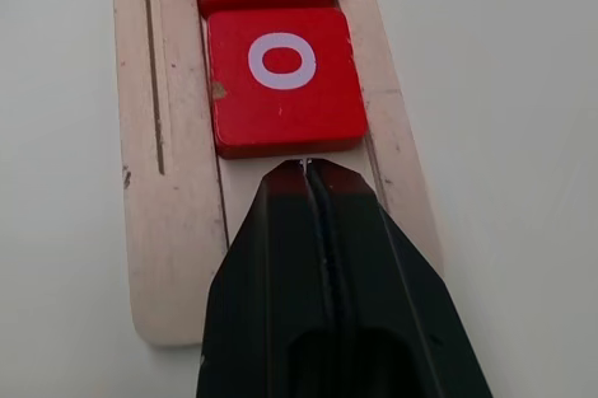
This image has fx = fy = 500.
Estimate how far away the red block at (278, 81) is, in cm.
10.1
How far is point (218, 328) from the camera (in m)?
0.063
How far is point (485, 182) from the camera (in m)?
0.113
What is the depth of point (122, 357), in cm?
9.4
